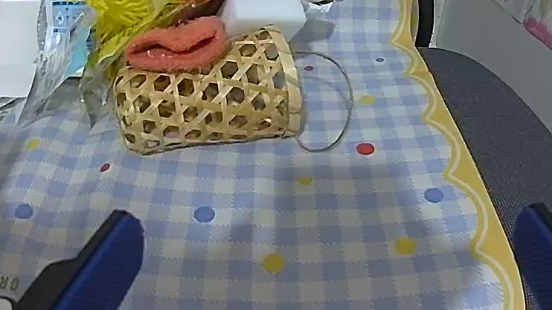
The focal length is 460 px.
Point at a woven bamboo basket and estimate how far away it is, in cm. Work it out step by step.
Location: (209, 97)
Endpoints: (115, 101), (299, 79)
Span in pixels = √((299 − 115)² + (101 − 79)²) = 185 px
True span ≈ 13.9 cm
Depth = focal length × true span ÷ span in pixels = 460 × 13.9 ÷ 185 = 34.6 cm
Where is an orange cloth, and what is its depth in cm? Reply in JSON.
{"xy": [175, 44], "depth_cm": 30.4}
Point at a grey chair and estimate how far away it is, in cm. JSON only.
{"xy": [506, 137], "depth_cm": 39.2}
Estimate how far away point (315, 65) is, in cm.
48.7
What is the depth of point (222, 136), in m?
0.348
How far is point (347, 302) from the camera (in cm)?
26.6
